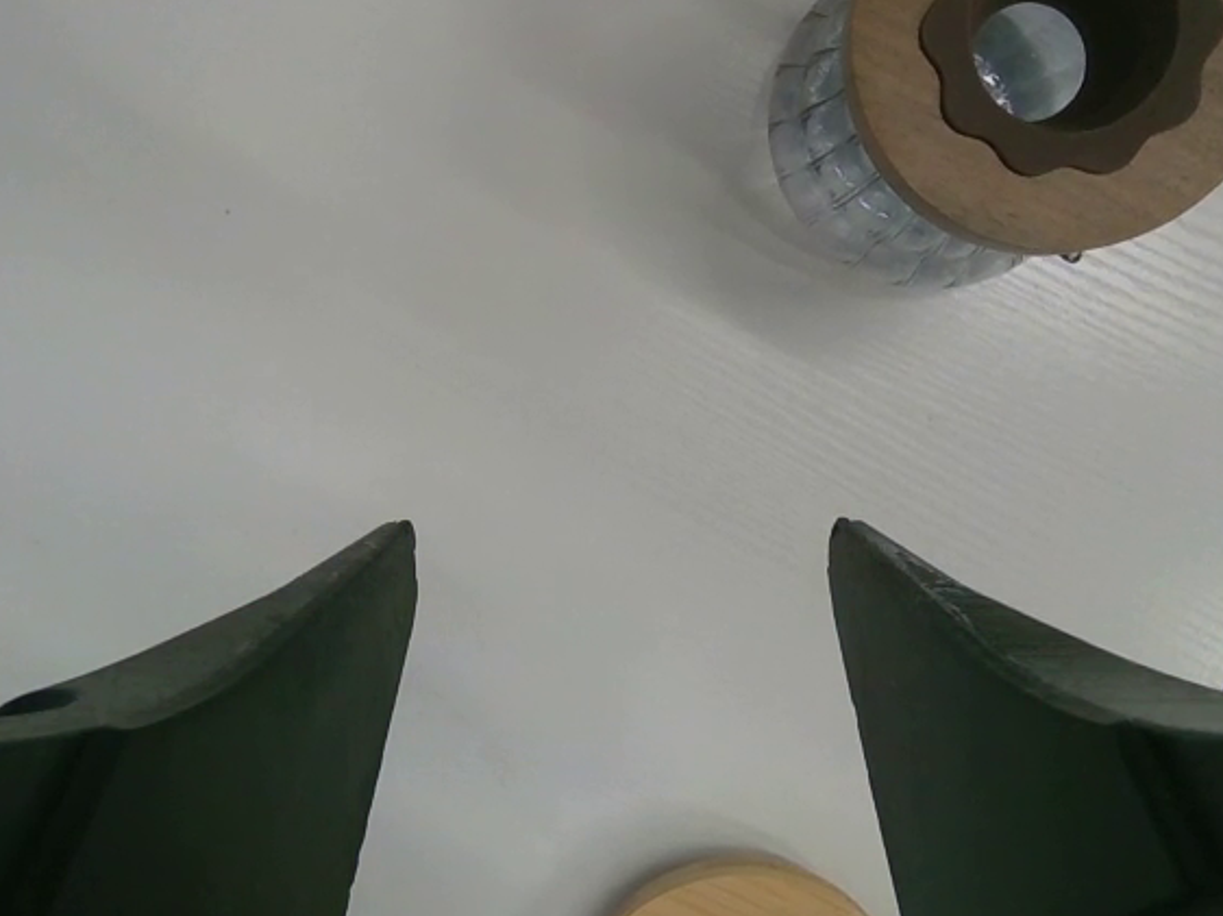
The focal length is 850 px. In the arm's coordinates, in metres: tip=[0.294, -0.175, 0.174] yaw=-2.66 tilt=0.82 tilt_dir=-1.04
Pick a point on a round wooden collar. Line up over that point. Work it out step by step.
Round wooden collar: at (727, 904)
Spot straight below the gripper: (652, 460)
Offset right in the image ≈ 0.026 m
Offset up in the image ≈ -0.157 m
Image right, in the arm's axes = (cos(yaw), sin(yaw)) = (cos(-2.66), sin(-2.66)) = (-0.886, -0.463)
Image up, in the arm's axes = (-sin(yaw), cos(yaw)) = (0.463, -0.886)
Move = offset right × image right + offset up × image up = 0.026 × (-0.886, -0.463) + (-0.157) × (0.463, -0.886) = (-0.096, 0.127) m
New position = tip + move = (0.294, -0.175) + (-0.096, 0.127) = (0.198, -0.048) m
Distance to move = √((-0.096)² + 0.127²) = 0.159 m
Lined up already (within 0.02 m)? 0.159 ≥ 0.02, so no
